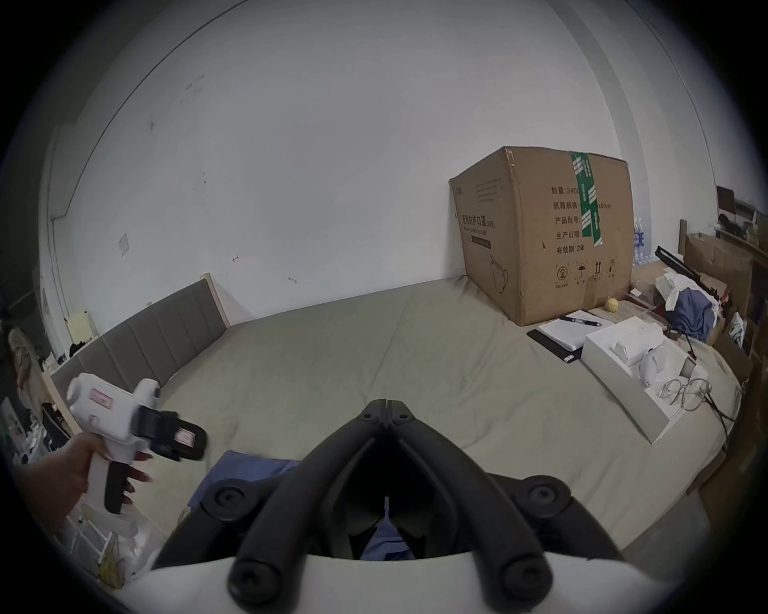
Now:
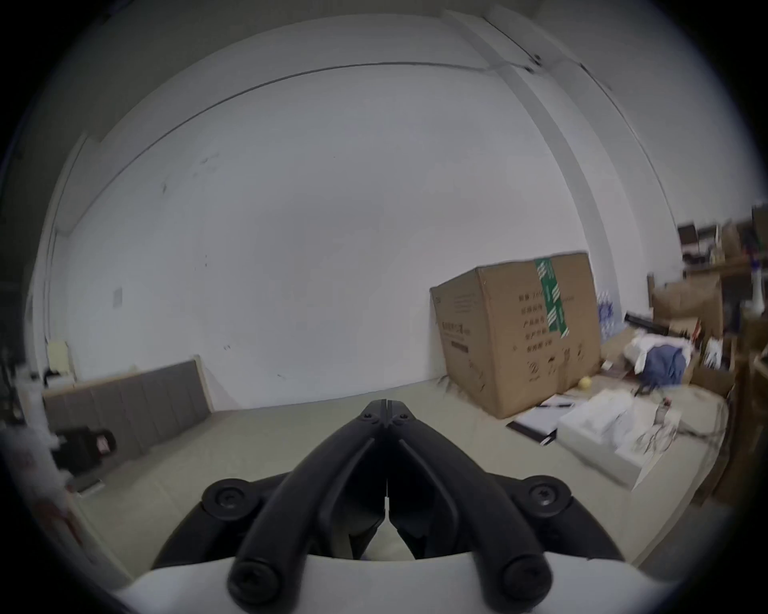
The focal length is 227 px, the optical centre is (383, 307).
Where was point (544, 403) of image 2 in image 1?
[569, 316]
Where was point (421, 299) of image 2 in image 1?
[439, 194]
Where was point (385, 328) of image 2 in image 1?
[399, 221]
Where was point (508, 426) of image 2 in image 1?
[529, 334]
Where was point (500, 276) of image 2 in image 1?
[530, 161]
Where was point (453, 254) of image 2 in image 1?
[476, 144]
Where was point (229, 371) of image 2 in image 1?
[240, 282]
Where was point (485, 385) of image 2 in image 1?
[508, 285]
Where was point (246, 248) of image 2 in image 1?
[244, 154]
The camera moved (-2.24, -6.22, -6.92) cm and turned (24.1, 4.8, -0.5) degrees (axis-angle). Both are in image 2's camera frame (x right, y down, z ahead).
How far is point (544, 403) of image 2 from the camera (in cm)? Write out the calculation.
Match in image 1: (569, 316)
Lens distortion: too large to triangulate
Estimated depth ≈ 58.6 cm
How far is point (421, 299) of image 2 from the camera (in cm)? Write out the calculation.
Match in image 1: (439, 194)
Lens distortion: too large to triangulate
Estimated depth ≈ 122.8 cm
